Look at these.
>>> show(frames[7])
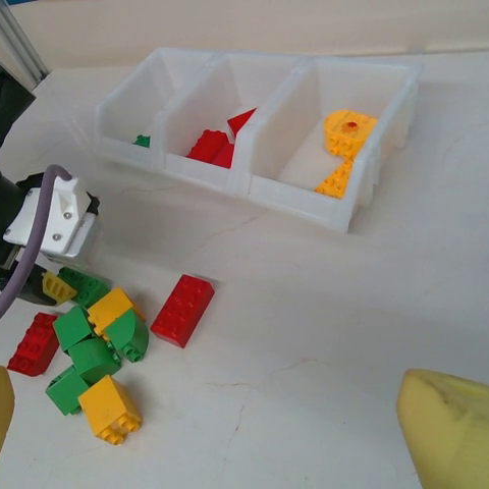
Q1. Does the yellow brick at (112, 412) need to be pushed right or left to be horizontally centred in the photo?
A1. Right

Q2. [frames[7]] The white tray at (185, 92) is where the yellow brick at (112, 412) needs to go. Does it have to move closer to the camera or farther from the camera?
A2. Farther

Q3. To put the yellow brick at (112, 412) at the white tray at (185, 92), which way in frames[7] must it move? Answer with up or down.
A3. Up

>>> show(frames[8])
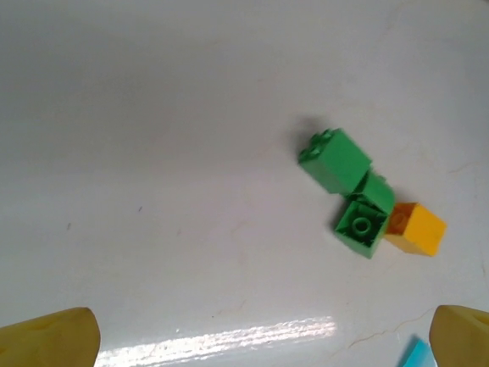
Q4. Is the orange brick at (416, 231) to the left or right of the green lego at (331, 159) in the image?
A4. Right

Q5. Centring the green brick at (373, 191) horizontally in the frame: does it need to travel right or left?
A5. Left

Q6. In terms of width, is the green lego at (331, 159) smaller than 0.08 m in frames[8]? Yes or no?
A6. Yes

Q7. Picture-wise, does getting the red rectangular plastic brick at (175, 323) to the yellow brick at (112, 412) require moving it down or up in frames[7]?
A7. Down

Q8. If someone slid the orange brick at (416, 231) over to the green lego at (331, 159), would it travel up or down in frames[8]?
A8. Up

